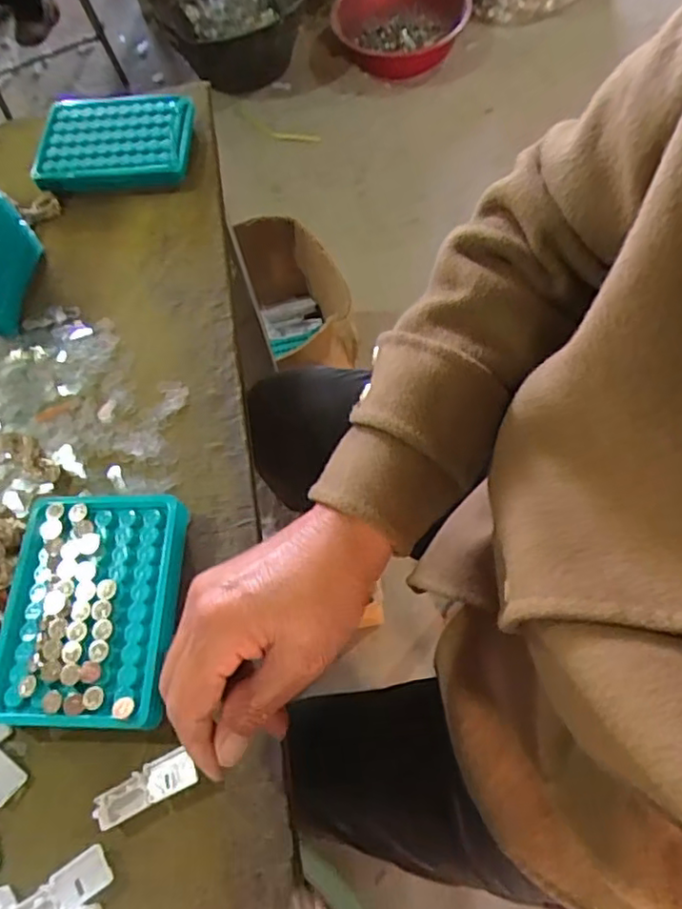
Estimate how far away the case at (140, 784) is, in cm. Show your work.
Edge pixels: (92, 815), (193, 761)
Actual span ≈ 6.0 cm
Apparent span = √((193 − 92)² + (815 − 761)²) = 115 px
Focal length ≈ 610 px
Distance from the camera = focal length × actual span / apparent span = 610 × 6.0 / 115 = 31.8 cm
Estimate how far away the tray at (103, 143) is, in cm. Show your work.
Edge pixels: (37, 149), (192, 141)
Actual span ≈ 13.5 cm
Apparent span = √((192 − 37)² + (149 − 141)²) = 155 px
Distance from the camera = focal length × actual span / apparent span = 610 × 13.5 / 155 = 53.1 cm
